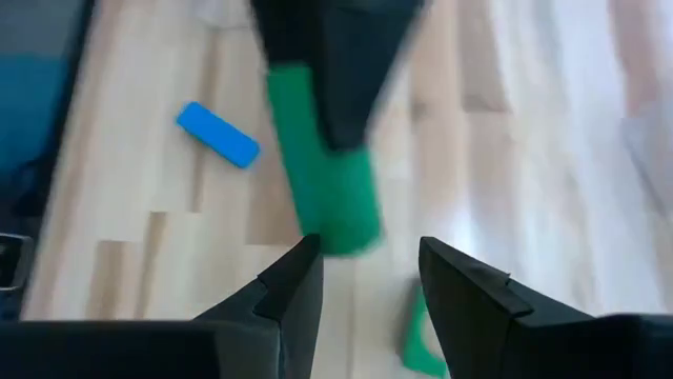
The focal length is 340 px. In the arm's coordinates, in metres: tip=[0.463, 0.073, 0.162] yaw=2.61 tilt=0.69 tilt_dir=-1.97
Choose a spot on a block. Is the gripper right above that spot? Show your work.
Block: pixel (320, 180)
Spot straight below the gripper: (376, 248)
Gap right in the picture ≈ -0.016 m
Gap up in the picture ≈ 0.017 m
Picture right, in the arm's axes = (cos(yaw), sin(yaw)) = (cos(2.61), sin(2.61)) = (-0.862, 0.507)
Picture up, in the arm's axes = (-sin(yaw), cos(yaw)) = (-0.507, -0.862)
Move = gap right * picture right + gap up * picture up = -0.016 * (-0.862, 0.507) + 0.017 * (-0.507, -0.862) = (0.005, -0.023) m
Goal = tip + move = (0.463, 0.073) + (0.005, -0.023) = (0.468, 0.050) m
Distance to move = sqrt(0.005^2 + (-0.023)^2) = 0.024 m
Lined up (within 0.02 m)? 0.024 >= 0.02, so no
